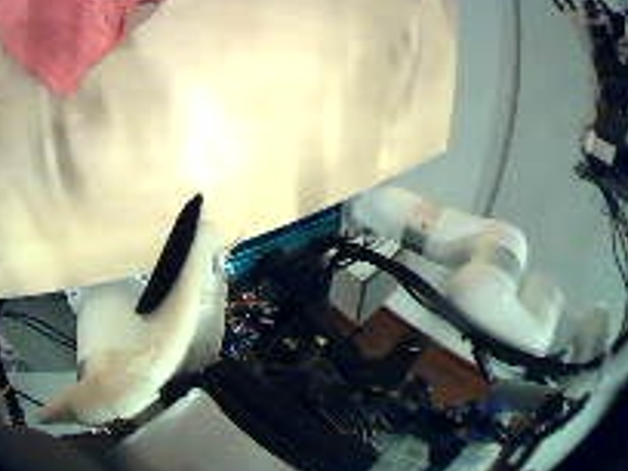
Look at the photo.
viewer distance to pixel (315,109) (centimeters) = 24.4
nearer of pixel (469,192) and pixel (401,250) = pixel (469,192)
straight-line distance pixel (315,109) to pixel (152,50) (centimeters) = 18.6
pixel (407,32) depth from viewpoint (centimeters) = 28.4
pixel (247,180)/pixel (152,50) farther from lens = pixel (247,180)
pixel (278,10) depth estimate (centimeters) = 14.8
